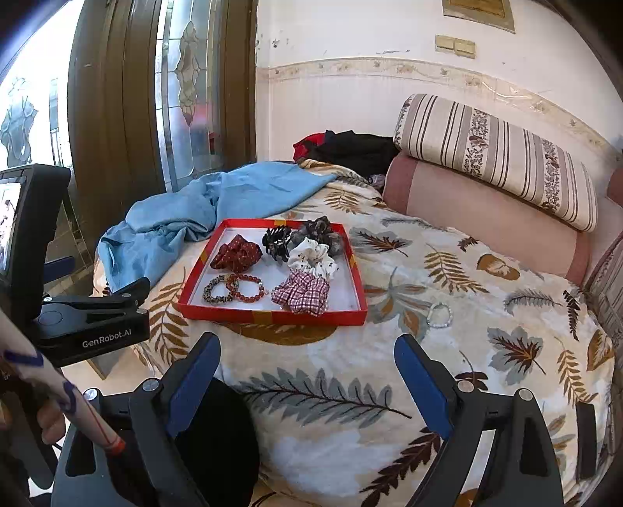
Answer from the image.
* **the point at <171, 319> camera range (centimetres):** 31.8
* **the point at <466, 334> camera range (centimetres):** 31.2
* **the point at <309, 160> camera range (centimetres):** 88.7
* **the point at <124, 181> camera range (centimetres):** 75.3
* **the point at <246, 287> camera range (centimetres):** 36.6
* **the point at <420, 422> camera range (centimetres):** 20.4
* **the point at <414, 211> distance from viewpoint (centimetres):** 69.9
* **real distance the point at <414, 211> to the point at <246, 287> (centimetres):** 58.9
